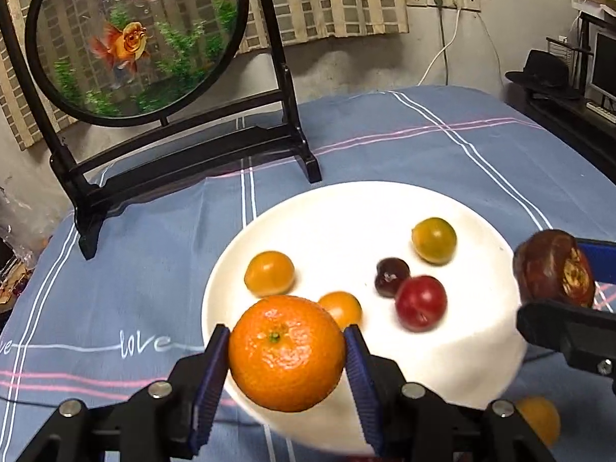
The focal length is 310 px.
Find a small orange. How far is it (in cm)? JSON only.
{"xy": [342, 306], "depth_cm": 20.6}
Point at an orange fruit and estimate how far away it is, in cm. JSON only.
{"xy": [286, 345], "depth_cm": 10.0}
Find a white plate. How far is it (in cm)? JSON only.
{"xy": [334, 233], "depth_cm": 29.7}
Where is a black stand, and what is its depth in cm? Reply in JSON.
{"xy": [95, 203], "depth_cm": 41.4}
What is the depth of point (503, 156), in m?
0.331
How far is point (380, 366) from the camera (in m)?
0.089
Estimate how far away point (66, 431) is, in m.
0.052
